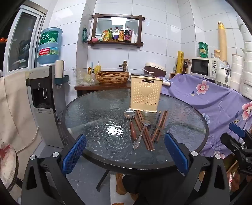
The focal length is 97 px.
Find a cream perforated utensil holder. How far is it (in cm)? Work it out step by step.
Pixel: (145, 94)
Endpoints: (130, 92), (159, 95)
Apparent size = √((159 - 130)² + (95 - 92)²) = 29 px
Real size ≈ 13.0 cm
Depth = focal length · real size / apparent size = 97 · 13.0 / 29 = 43.5 cm
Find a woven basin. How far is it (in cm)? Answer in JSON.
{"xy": [112, 77], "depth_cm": 93.6}
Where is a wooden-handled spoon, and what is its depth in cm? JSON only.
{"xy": [130, 117], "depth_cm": 37.5}
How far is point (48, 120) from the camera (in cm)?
75.9
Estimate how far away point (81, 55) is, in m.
0.965
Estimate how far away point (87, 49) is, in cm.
110.5
